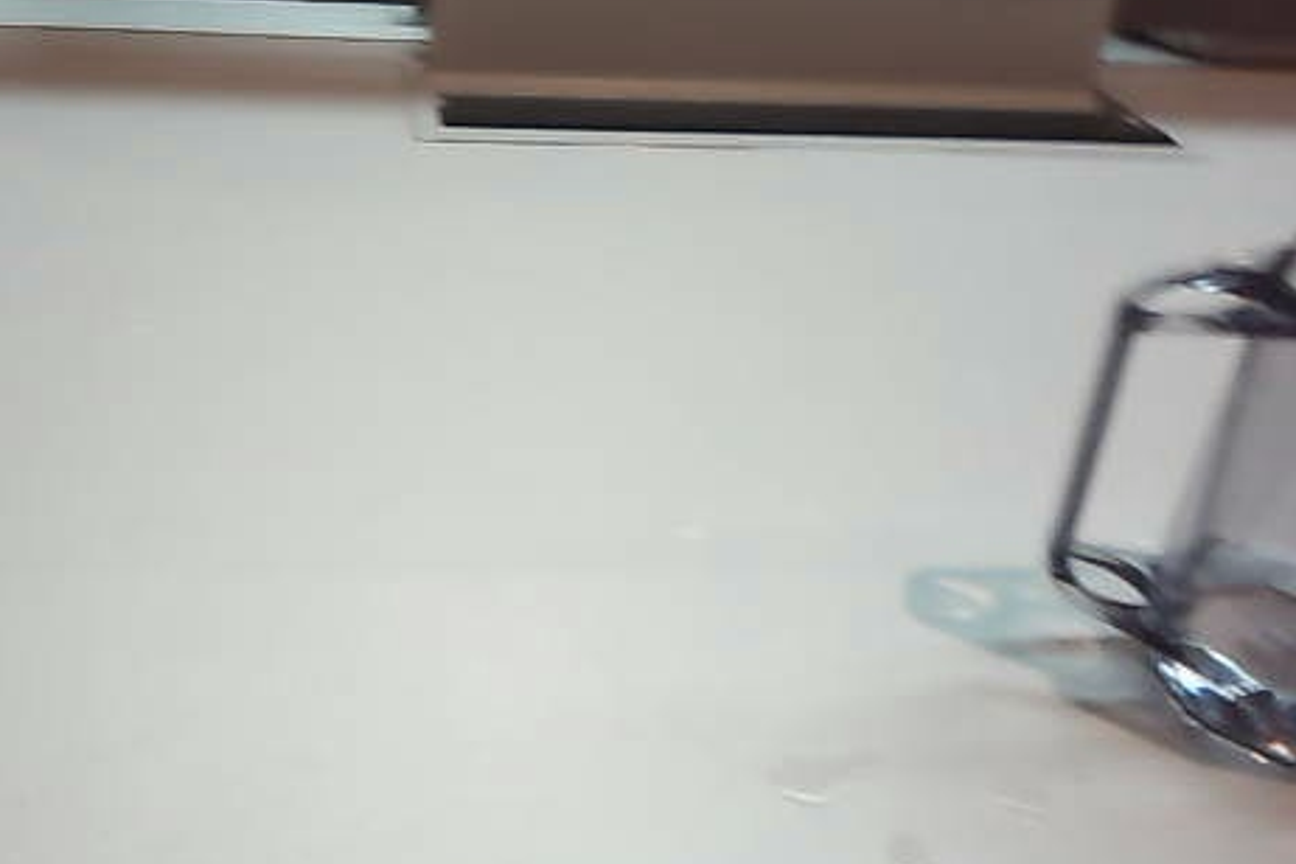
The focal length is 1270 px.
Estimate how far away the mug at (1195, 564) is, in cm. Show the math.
Real size ≈ 10.7 cm
Edges: (1195, 270), (1195, 725)
Size in pixels = 725 − 270 = 455 px
Depth = focal length × real size / size in pixels = 1270 × 10.7 / 455 = 29.9 cm
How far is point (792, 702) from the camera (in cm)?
30.5
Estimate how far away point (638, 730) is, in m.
0.294
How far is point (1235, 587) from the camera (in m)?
0.284
